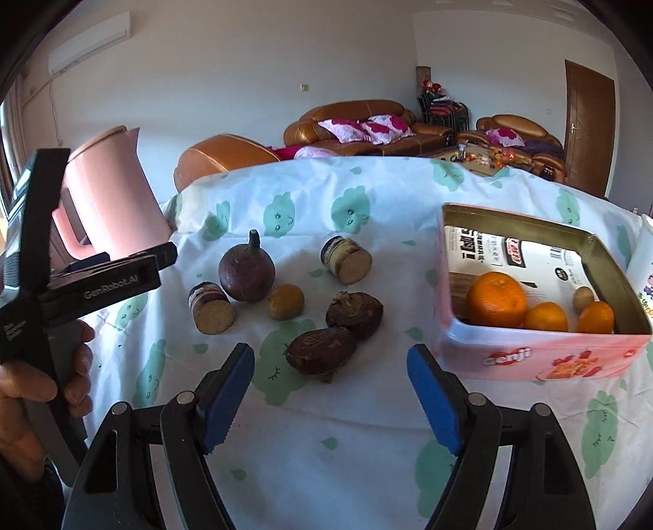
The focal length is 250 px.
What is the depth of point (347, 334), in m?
0.141
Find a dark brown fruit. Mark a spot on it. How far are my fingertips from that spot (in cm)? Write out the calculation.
Where the fingertips would meet: pixel (331, 349), depth ~ 12.9 cm
Dark brown fruit: pixel (354, 312), depth ~ 16.3 cm
Ahead = object depth - fingertip depth = 16.3 - 12.9 = 3.4 cm
Right of the fingertips ~ 1.5 cm
Down from the fingertips ~ -1.6 cm
Distance = sqrt(ahead**2 + right**2 + down**2) = sqrt(3.4**2 + 1.5**2 + (-1.6)**2) = 4.0 cm
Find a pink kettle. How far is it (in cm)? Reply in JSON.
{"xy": [121, 216], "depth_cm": 25.8}
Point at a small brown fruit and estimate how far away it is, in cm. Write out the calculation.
Location: (284, 301)
Edge pixels: (267, 301), (304, 301)
Span in the image = 304 - 267 = 37 px
Physical span ~ 2.8 cm
Depth = focal length * physical span / span in the image = 250 * 2.8 / 37 = 18.9 cm
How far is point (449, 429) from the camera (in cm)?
6.2
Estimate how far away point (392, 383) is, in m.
0.140
